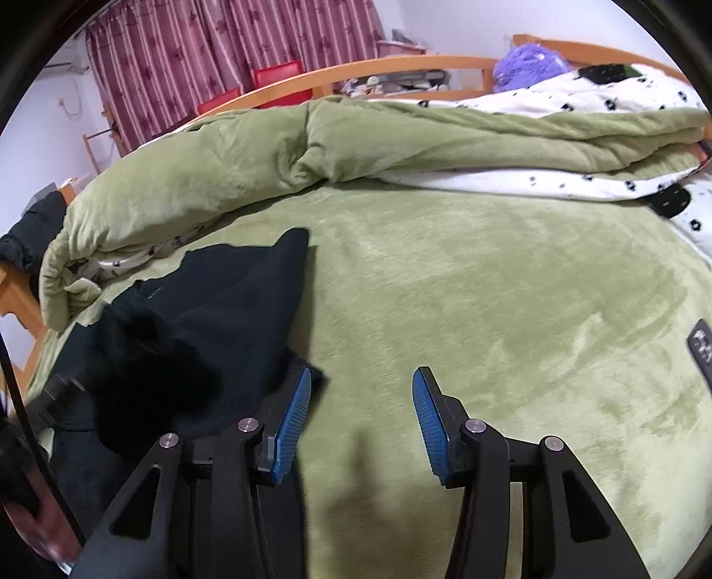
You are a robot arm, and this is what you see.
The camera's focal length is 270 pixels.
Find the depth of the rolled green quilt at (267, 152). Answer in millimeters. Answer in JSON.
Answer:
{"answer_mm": 439}
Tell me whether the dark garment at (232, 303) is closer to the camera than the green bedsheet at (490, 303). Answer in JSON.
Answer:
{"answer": false}
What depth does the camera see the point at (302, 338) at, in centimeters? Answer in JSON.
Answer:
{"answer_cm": 25.3}
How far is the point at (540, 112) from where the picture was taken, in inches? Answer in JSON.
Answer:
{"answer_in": 13.5}
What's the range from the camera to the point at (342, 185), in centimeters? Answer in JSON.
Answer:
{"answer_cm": 48.8}
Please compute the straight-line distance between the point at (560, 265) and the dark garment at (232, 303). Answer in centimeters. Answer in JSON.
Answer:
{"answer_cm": 35.9}
